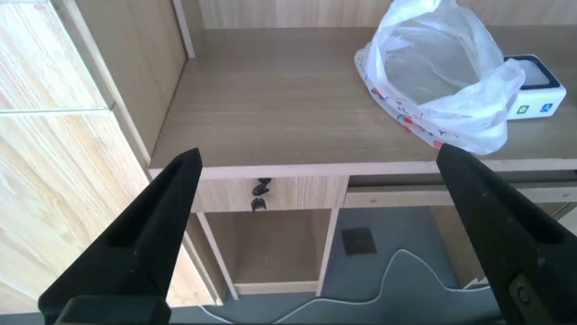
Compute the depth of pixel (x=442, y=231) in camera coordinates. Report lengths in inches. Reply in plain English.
From where the picture was taken, pixel (x=442, y=231) is about 43.3 inches away.
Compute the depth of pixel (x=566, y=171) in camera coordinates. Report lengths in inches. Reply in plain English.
From where the picture was taken, pixel (x=566, y=171) is about 22.6 inches away.
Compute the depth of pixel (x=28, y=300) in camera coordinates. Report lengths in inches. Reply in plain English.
From where the picture was taken, pixel (x=28, y=300) is about 31.9 inches away.
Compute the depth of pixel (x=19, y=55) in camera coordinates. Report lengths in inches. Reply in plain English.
From where the picture was taken, pixel (x=19, y=55) is about 12.7 inches away.
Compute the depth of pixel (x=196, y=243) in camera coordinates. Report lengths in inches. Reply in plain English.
From where the picture was taken, pixel (x=196, y=243) is about 26.7 inches away.
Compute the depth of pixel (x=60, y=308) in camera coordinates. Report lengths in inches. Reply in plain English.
From where the picture was taken, pixel (x=60, y=308) is about 2.5 inches away.
